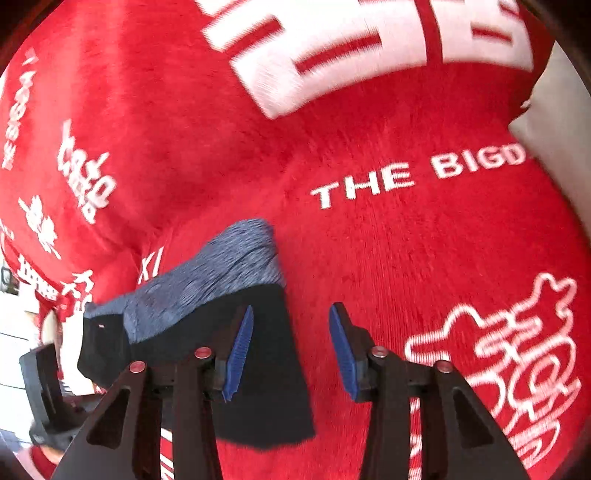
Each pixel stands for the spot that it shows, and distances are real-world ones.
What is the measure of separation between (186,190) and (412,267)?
0.842 feet

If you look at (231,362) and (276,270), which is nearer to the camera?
(231,362)

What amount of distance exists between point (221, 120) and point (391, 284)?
19.8 cm

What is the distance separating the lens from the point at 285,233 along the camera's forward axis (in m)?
0.21

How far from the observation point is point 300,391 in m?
0.14

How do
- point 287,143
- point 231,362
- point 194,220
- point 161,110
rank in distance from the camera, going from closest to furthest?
point 231,362 < point 161,110 < point 287,143 < point 194,220

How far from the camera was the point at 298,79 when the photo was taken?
0.490 feet

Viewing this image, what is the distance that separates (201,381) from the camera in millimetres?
65

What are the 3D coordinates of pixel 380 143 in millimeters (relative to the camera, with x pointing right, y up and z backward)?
(85, 104, -191)

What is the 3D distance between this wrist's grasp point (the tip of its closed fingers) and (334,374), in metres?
0.06

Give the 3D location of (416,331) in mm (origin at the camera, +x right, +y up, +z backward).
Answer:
(83, -53, -130)

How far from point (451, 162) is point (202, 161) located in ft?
0.81

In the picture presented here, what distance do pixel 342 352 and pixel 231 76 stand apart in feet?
0.67

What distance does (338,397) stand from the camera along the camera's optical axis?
0.446 feet

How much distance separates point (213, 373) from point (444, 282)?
0.15 meters

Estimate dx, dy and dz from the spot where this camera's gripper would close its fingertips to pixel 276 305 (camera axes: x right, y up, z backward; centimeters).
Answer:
(-1.2, -0.1, -2.8)

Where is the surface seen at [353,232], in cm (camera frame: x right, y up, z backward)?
(4.9, 1.6, -17.9)

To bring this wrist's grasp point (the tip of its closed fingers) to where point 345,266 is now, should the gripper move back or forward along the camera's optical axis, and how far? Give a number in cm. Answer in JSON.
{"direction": "forward", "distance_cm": 4.2}

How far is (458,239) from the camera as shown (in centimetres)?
13.6

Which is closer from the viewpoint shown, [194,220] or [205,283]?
[205,283]

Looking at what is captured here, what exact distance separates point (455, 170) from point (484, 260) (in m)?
0.08

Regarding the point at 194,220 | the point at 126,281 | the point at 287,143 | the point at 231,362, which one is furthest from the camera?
the point at 126,281

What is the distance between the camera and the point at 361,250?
6.71 inches

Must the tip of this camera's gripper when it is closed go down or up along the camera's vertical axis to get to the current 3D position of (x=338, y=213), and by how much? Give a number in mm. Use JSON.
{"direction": "up", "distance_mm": 70}

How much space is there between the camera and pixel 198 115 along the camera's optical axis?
0.550ft

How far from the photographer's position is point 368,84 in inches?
5.96

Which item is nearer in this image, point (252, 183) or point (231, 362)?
point (231, 362)
